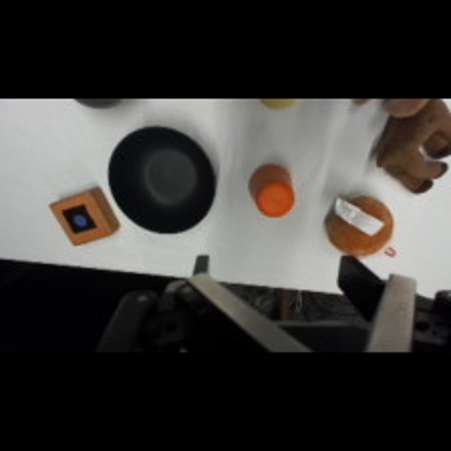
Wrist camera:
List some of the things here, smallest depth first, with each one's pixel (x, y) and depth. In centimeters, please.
- brown stuffed animal: [401, 143]; 35.7 cm
- orange cup: [270, 188]; 36.4 cm
- black bowl: [160, 178]; 45.0 cm
- orange wooden block: [89, 216]; 45.1 cm

